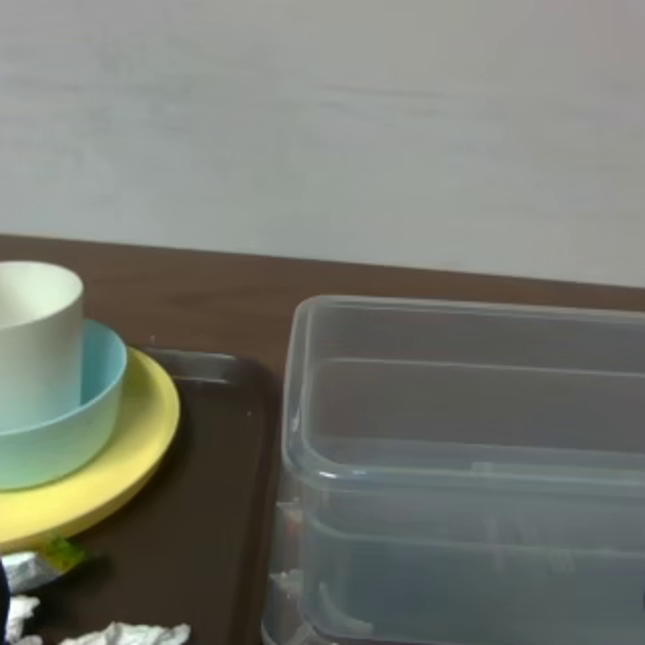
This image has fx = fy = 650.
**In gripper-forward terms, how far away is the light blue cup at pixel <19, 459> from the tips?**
The light blue cup at pixel <19, 459>: 0.185 m.

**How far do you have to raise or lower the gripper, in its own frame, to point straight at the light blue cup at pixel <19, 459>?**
Shift 0.099 m down.

